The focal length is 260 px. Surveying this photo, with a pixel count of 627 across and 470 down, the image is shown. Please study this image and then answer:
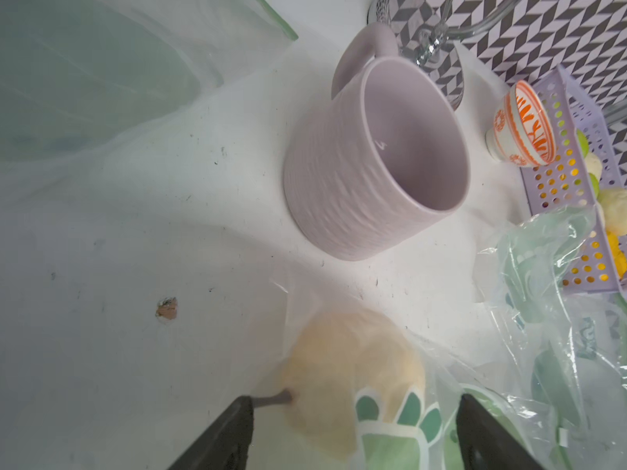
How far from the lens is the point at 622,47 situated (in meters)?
0.418

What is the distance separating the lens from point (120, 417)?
12.6 cm

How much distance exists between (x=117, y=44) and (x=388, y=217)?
17.4 centimetres

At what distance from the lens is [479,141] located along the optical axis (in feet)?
1.195

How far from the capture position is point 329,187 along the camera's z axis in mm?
148

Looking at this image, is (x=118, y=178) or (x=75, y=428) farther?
(x=118, y=178)

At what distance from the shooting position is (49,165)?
5.43 inches

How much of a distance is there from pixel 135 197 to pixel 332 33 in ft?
0.749

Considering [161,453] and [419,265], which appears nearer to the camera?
[161,453]

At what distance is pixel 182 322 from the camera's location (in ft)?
0.478

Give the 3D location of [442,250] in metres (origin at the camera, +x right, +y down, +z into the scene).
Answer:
(0.138, 0.015, 0.265)

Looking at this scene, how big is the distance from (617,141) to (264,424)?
0.902m

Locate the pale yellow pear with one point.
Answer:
(349, 366)

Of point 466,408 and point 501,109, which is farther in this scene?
point 501,109

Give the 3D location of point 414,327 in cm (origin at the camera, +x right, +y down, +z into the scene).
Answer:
(9.1, 7.7, 22.2)

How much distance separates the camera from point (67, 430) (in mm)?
118

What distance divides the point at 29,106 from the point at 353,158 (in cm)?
15.1

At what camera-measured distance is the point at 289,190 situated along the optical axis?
17.8 centimetres
